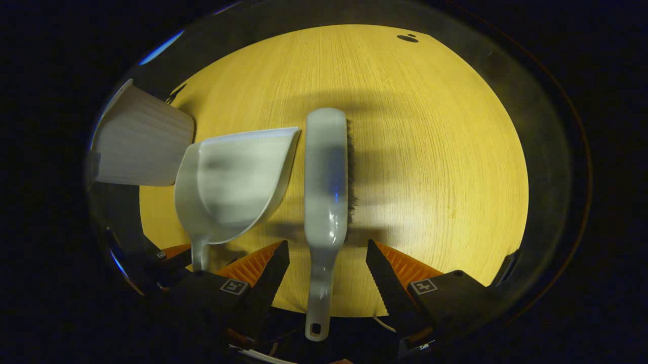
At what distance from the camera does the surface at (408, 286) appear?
6.2 cm

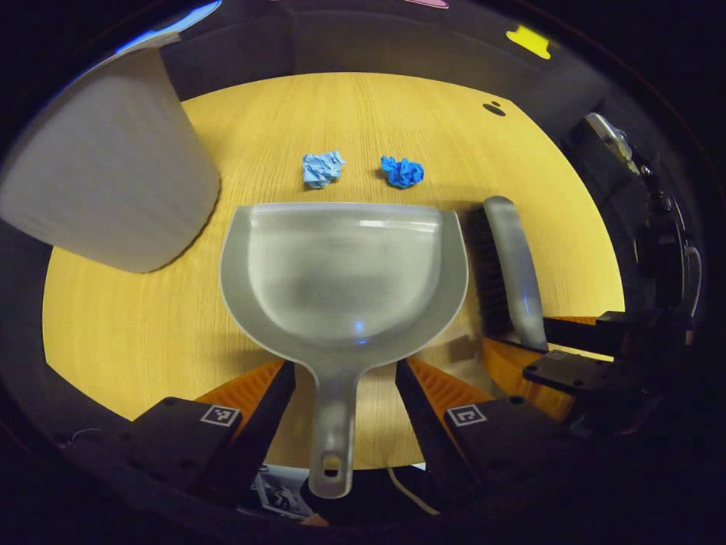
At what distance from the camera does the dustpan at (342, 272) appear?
21.0 cm

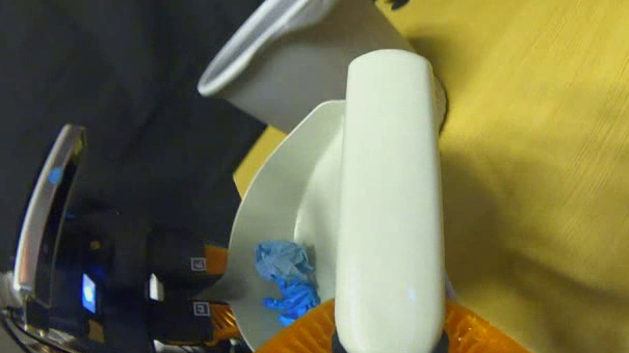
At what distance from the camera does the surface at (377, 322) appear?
9.0 cm

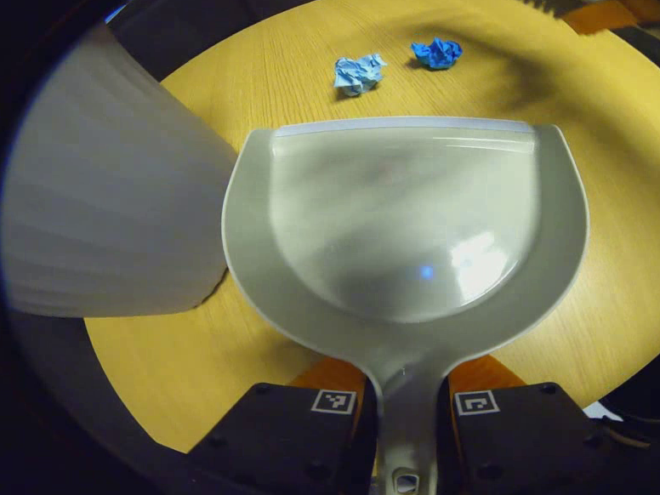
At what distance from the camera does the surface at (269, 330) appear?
22.2 cm

